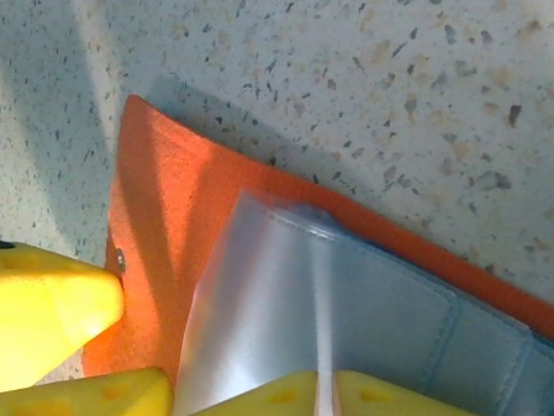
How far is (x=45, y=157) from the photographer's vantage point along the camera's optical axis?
0.202 metres

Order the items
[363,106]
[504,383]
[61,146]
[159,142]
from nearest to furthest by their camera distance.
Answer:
[504,383], [363,106], [159,142], [61,146]

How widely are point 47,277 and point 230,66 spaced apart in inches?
3.15

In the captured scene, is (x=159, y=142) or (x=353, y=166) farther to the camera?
(x=159, y=142)

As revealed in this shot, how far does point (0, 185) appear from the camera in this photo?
23.2 cm

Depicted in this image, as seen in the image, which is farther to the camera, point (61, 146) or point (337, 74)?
point (61, 146)

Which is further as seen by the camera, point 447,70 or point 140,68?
point 140,68

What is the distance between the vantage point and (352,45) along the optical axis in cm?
10.4

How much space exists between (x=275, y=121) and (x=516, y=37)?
0.186 feet

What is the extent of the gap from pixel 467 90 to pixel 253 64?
0.057 metres

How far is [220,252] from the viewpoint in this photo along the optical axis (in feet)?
0.391

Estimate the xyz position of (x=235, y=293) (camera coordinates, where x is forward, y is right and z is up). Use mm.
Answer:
(113, -10, -20)

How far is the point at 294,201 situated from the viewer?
108 millimetres

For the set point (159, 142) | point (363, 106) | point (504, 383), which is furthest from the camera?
point (159, 142)

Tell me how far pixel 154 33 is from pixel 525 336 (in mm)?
133

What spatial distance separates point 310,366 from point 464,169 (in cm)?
5.1

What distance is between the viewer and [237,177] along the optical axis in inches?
4.68

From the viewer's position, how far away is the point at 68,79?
19.0cm

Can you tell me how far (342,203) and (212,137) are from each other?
0.157 ft

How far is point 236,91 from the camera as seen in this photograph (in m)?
0.128

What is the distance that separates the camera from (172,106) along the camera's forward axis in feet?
0.479

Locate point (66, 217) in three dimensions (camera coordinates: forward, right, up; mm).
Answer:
(189, -79, -4)

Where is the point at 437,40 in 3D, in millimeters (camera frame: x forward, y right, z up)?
(91, 31, 32)
